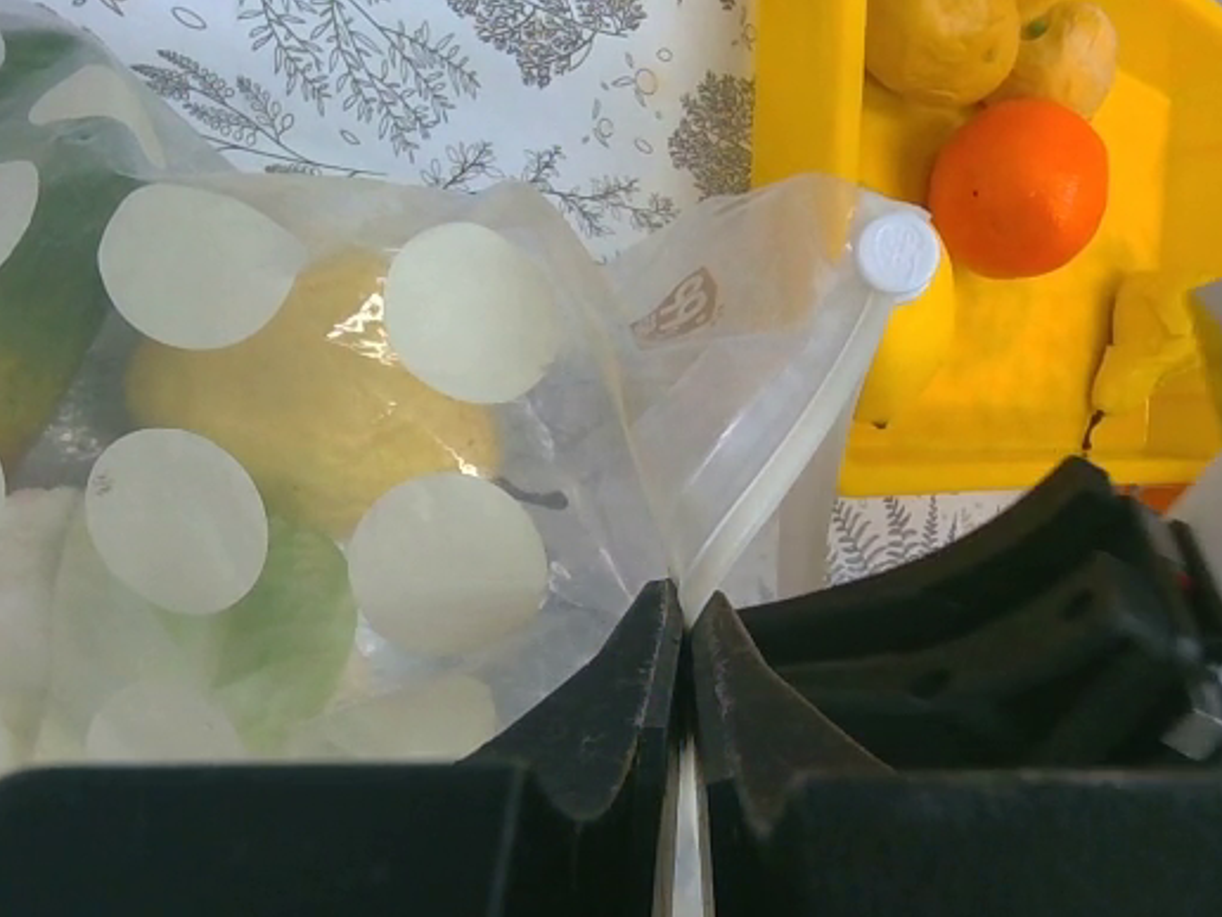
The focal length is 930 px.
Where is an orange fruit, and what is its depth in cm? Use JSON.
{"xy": [1021, 176], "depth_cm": 37.9}
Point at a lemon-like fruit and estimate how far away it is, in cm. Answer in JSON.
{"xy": [941, 13], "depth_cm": 34.1}
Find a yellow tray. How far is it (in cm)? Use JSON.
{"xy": [1190, 119], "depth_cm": 55.7}
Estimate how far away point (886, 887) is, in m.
0.03
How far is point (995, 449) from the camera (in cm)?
48.1
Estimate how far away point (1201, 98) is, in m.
0.55
